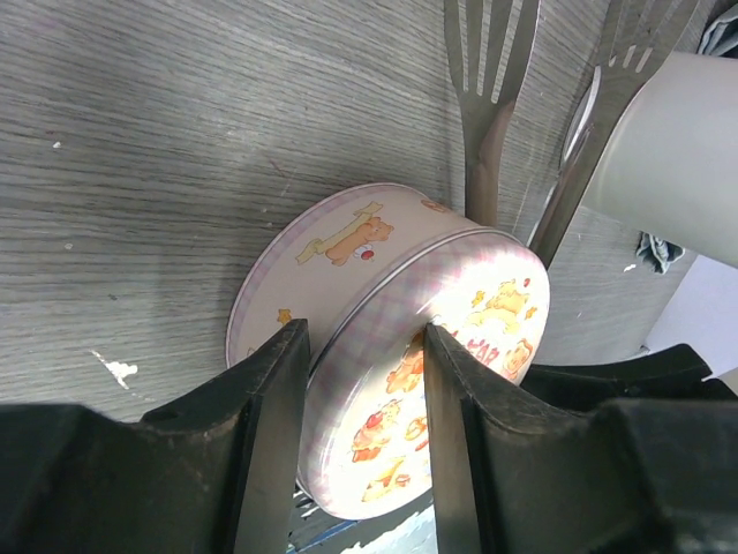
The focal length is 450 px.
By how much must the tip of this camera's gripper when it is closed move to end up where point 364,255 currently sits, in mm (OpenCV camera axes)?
(1, -25, 3)

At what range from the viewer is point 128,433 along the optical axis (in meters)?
0.04

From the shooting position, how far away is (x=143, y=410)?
179 millimetres

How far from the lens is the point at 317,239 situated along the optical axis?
16.7cm

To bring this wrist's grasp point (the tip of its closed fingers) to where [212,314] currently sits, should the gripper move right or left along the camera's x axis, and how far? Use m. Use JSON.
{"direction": "left", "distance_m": 0.060}

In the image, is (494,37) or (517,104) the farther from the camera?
(517,104)

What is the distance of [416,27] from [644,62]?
0.556 feet

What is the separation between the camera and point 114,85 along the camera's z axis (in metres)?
0.12

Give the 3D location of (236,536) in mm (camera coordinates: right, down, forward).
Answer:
(-22, 42, 73)

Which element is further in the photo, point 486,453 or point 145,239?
point 145,239

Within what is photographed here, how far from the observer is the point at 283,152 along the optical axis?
16.4cm

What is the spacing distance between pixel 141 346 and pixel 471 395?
130 millimetres

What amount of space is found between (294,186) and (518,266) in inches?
3.55

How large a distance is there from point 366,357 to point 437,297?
3.0cm

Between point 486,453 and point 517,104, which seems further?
point 517,104

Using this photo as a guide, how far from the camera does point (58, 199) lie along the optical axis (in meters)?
0.13

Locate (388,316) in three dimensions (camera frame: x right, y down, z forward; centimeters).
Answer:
(0.6, 1.2, 14.1)

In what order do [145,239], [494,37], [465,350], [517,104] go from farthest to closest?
[517,104], [494,37], [145,239], [465,350]

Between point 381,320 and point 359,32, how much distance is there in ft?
0.34

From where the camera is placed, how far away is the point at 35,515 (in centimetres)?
3.1

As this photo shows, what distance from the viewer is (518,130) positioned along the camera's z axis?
24.6 cm

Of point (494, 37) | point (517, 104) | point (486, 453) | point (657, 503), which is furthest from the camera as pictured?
point (517, 104)

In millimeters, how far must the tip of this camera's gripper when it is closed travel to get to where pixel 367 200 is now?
55

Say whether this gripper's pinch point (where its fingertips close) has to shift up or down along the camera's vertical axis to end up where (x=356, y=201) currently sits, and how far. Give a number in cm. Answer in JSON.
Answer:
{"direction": "up", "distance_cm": 4.7}

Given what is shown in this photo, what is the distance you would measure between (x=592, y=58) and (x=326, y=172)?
0.18 meters

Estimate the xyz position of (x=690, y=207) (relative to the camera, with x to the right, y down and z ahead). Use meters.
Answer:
(0.180, -0.040, 0.251)

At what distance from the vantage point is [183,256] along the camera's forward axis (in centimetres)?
15.9
